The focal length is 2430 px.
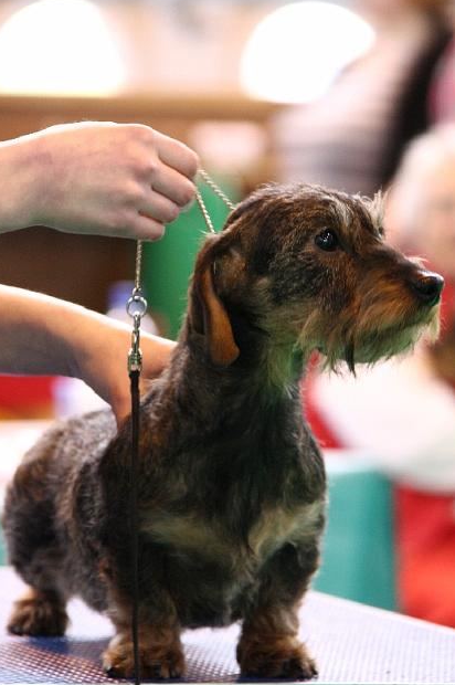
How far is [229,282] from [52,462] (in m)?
0.50

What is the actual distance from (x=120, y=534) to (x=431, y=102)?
176 inches

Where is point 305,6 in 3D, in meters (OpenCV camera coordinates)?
(0.50, -2.17, 15.66)

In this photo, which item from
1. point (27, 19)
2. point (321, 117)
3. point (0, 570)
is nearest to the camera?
point (0, 570)

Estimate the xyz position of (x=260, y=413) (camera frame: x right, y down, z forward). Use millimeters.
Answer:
(31, 68, 2319)

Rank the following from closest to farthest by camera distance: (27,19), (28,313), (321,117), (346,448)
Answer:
1. (28,313)
2. (346,448)
3. (321,117)
4. (27,19)

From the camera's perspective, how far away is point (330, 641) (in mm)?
2702

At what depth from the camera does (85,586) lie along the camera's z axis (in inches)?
100

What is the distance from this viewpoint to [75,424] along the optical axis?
9.16 ft

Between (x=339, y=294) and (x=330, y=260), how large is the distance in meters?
0.04

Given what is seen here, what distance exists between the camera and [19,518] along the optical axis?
9.17 feet

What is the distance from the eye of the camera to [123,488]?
2330mm

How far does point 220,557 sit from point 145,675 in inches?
5.4

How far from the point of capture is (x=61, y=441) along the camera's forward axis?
2780 millimetres

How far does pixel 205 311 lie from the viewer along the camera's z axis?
7.56ft

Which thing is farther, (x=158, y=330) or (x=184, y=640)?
(x=158, y=330)

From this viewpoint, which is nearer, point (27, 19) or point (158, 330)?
point (158, 330)

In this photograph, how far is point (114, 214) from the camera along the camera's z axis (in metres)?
2.18

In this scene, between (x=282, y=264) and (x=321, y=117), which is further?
(x=321, y=117)

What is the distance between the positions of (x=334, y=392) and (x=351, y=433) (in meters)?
0.10

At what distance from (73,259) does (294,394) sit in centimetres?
835

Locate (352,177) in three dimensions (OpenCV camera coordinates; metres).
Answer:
(0.34, -0.44, 6.52)

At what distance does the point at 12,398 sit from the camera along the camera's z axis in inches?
321
